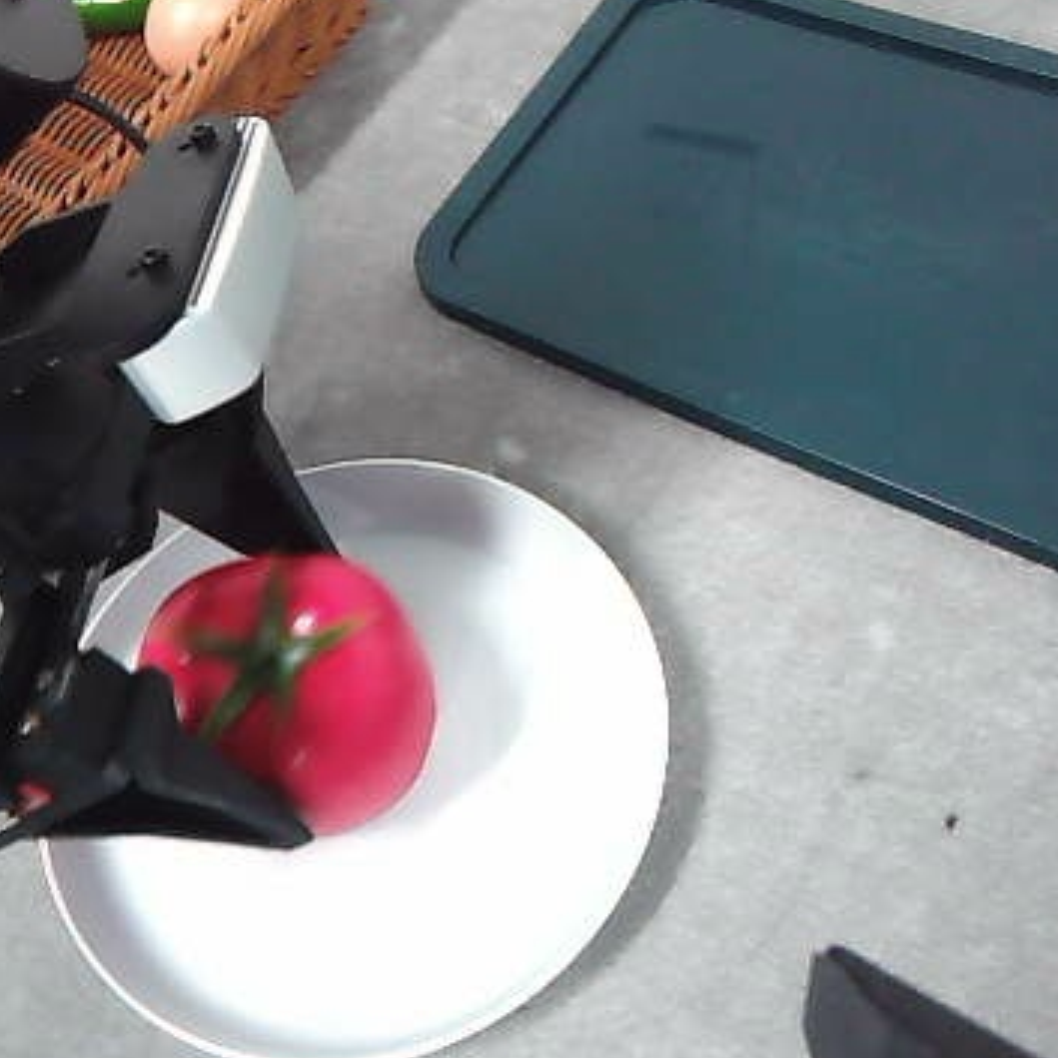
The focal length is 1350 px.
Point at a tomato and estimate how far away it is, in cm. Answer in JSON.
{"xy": [304, 690], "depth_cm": 33.9}
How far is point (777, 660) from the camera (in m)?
0.38
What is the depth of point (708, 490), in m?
0.40
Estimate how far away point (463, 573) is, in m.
0.41
